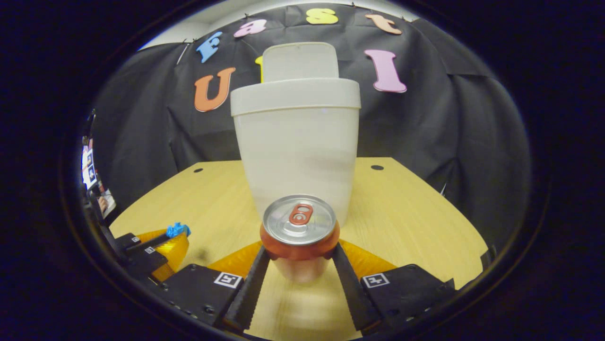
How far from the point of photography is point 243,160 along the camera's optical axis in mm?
224

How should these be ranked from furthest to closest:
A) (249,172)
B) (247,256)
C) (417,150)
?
1. (417,150)
2. (249,172)
3. (247,256)

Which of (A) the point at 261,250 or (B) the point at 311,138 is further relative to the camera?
(B) the point at 311,138

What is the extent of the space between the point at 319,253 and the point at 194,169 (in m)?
0.853

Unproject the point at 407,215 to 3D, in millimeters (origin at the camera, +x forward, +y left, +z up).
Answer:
(292, -247, -108)

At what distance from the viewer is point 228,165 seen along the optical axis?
680 millimetres

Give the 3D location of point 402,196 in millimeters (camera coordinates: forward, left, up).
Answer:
(366, -282, -67)

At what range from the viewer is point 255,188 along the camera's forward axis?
24.2cm

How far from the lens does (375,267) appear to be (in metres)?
0.082

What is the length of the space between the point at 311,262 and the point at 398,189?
1.360 feet

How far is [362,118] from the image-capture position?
1.973 ft

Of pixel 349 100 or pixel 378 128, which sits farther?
pixel 378 128

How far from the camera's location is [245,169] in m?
0.233

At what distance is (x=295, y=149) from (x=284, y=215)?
12.2 cm

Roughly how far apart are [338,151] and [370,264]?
167 millimetres

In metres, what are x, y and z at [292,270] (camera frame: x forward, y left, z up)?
(0.111, 0.011, -0.096)

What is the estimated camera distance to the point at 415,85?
1.480ft

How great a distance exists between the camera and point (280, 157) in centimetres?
21.5

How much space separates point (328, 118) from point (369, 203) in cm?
27.4

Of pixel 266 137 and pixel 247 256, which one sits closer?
pixel 247 256

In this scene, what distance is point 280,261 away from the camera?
105 millimetres

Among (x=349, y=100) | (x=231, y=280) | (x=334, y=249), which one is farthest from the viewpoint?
(x=349, y=100)

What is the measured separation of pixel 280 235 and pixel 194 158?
1.036 m
